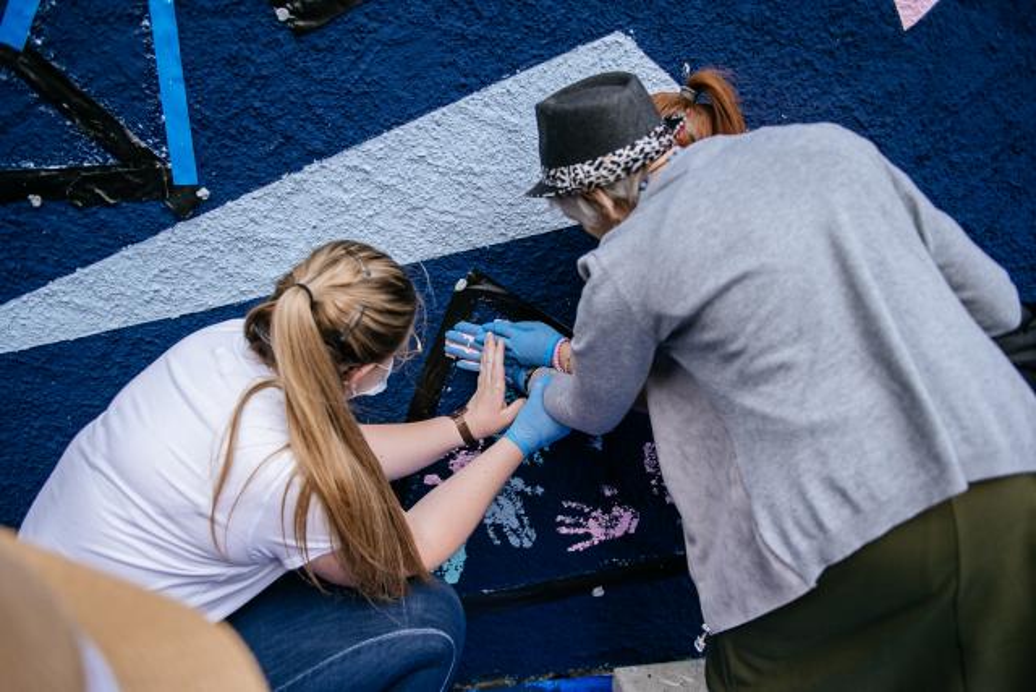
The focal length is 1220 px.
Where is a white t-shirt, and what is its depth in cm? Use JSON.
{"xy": [175, 475], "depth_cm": 186.0}
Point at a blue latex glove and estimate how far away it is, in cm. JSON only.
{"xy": [534, 422], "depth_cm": 219.6}
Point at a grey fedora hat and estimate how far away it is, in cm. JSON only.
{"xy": [598, 133], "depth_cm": 188.4}
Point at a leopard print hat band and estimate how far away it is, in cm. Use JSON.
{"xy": [612, 162], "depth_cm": 188.9}
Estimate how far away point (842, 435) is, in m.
1.726
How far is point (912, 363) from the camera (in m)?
1.696
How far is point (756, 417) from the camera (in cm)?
176.8
